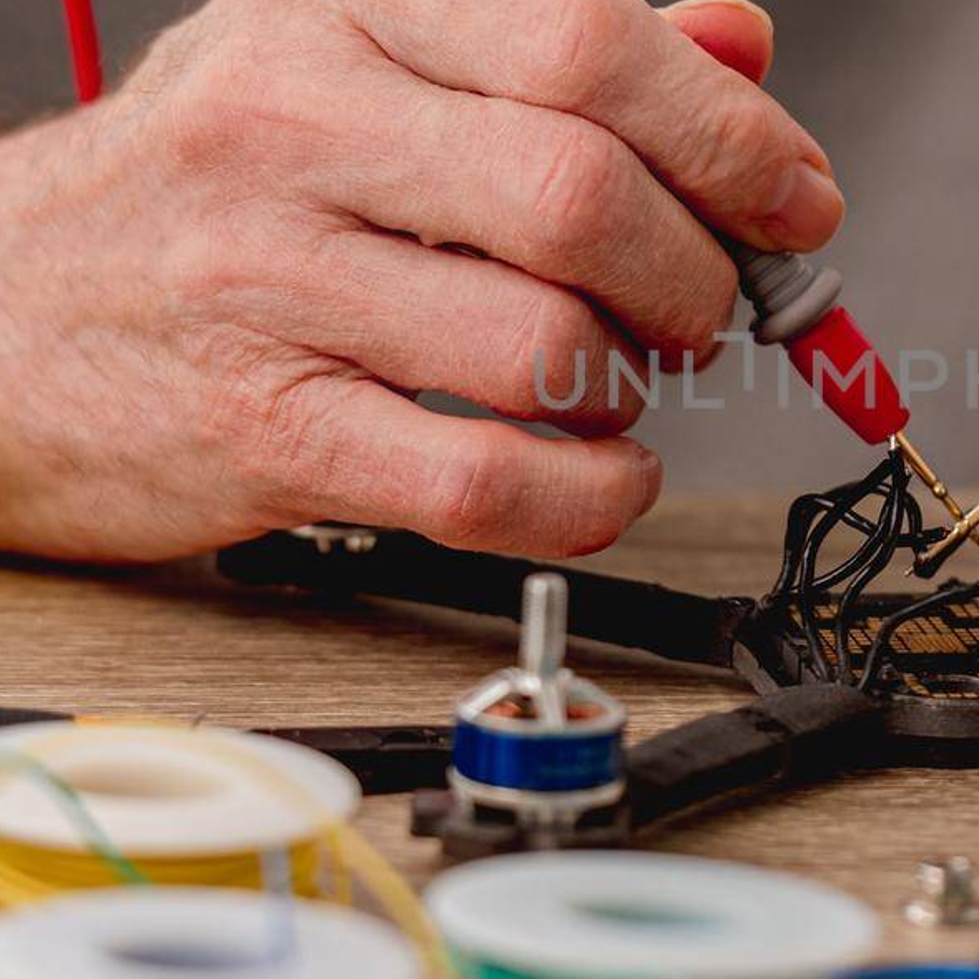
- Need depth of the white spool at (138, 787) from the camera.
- About 43.0 centimeters from the camera.
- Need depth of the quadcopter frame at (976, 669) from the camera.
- About 53.6 centimeters from the camera.
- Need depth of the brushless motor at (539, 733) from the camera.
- About 44.9 centimeters from the camera.
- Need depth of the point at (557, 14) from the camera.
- About 54.0 centimeters from the camera.
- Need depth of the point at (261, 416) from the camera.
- About 57.8 centimeters from the camera.
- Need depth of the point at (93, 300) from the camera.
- About 60.0 centimeters from the camera.
